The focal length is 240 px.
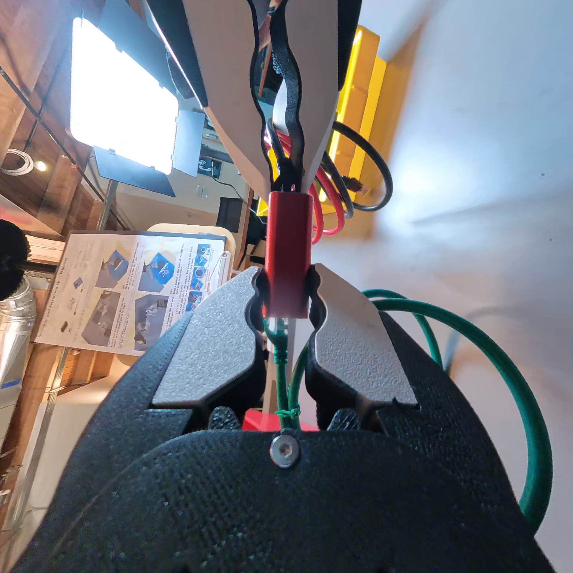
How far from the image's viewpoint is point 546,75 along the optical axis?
0.144 m

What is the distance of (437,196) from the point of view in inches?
8.11

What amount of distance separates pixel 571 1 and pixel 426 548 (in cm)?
26.7

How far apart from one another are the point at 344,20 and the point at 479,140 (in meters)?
0.136

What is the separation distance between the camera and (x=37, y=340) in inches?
22.60

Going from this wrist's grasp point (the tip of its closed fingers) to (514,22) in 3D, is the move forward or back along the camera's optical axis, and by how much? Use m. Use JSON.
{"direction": "forward", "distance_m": 0.022}

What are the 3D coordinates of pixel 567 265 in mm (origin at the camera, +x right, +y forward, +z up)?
(143, 122, 11)

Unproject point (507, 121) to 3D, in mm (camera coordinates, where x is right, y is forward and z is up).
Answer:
(148, 161, 111)

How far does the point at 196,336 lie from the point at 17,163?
4163 mm

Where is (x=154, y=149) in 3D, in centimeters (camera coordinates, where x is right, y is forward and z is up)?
(-35.9, 65.3, 37.1)

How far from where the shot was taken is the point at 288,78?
12.3cm

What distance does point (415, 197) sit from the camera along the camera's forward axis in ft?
0.759

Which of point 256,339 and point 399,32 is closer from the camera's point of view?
point 256,339

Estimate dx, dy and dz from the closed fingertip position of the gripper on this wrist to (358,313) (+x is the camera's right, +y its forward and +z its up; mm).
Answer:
(28, -51, -20)

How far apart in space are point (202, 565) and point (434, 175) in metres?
0.267

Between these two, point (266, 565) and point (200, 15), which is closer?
point (266, 565)

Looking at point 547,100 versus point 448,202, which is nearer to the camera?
point 547,100

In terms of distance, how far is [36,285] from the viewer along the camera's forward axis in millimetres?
3145

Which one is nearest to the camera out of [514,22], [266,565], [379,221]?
[266,565]

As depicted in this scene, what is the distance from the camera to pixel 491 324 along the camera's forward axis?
5.96 inches

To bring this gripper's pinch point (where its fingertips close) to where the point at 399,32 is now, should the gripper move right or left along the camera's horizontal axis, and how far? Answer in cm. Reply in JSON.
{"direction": "right", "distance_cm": 14.1}

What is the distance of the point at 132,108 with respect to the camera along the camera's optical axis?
567 millimetres

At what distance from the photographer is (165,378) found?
0.224 ft

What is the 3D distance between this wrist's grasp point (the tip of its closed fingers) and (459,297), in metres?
0.130

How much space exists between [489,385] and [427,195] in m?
0.159

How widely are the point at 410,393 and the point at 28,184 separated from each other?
4.639 m

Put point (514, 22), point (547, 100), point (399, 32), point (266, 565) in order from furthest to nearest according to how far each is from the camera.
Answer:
1. point (399, 32)
2. point (514, 22)
3. point (547, 100)
4. point (266, 565)
